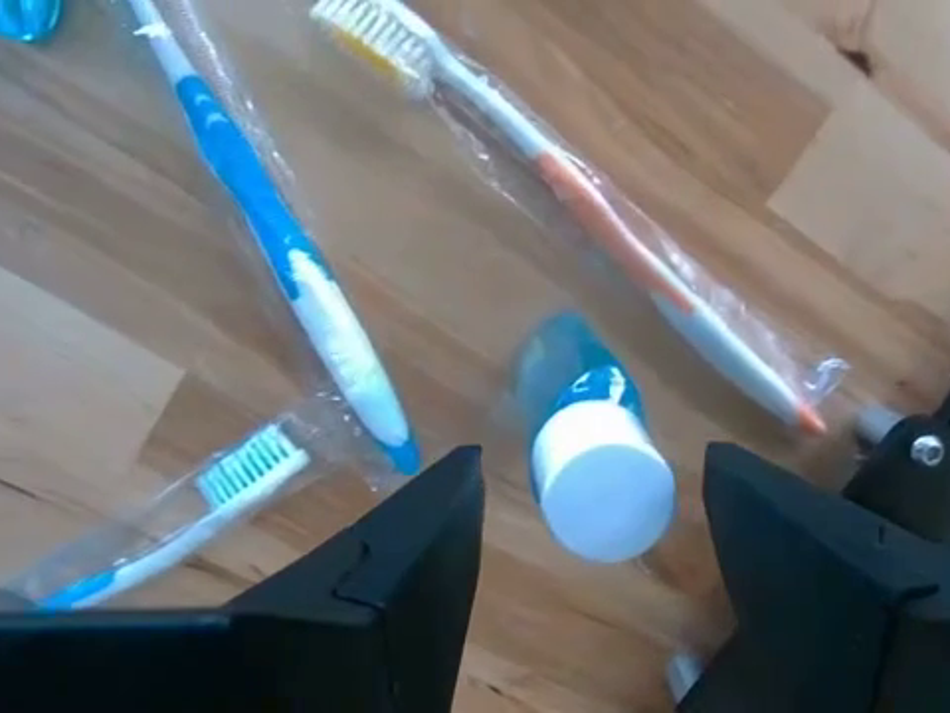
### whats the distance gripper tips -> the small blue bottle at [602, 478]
Estimated at 0.4 centimetres.

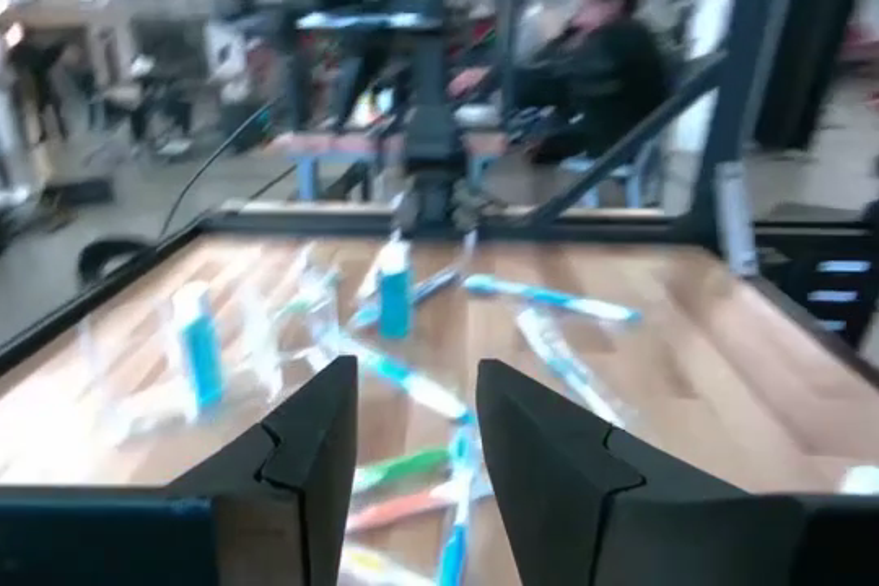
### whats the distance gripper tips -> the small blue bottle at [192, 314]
Estimated at 31.2 centimetres.

